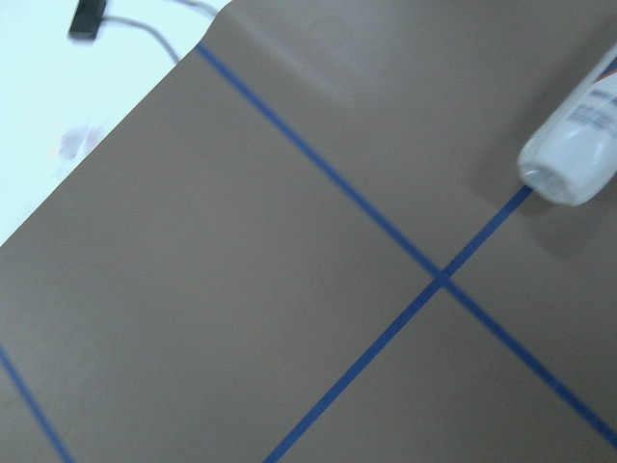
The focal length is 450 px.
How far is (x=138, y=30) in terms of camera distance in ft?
2.04

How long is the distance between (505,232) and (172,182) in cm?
36.6

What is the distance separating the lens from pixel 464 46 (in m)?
0.49

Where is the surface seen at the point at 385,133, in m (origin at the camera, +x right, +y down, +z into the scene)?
(0.083, -0.108, 0.485)

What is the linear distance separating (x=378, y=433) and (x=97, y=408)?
298 mm

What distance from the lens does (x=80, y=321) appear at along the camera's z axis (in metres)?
0.50

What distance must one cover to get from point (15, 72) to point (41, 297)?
1.184 ft

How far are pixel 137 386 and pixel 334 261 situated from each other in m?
0.25

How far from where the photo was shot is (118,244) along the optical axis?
515 mm

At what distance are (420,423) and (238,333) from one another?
0.20 metres

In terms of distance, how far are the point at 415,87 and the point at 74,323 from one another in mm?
462

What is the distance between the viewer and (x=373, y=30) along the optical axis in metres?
0.51

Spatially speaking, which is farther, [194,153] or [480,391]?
[194,153]

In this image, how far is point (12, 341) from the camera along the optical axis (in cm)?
51.4

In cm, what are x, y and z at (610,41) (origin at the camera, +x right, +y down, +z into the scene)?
(31.4, -19.9, 46.1)

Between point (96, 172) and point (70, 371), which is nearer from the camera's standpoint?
point (70, 371)

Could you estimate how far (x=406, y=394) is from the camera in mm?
430

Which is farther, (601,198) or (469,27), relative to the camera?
(469,27)

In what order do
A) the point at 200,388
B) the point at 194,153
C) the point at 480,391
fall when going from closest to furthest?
the point at 480,391 < the point at 200,388 < the point at 194,153

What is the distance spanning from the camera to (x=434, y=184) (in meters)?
0.47

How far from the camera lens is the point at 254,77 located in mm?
526

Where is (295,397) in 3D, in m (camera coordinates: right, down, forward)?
(-0.013, 0.165, 0.448)

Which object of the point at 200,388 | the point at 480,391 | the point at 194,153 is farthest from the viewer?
the point at 194,153
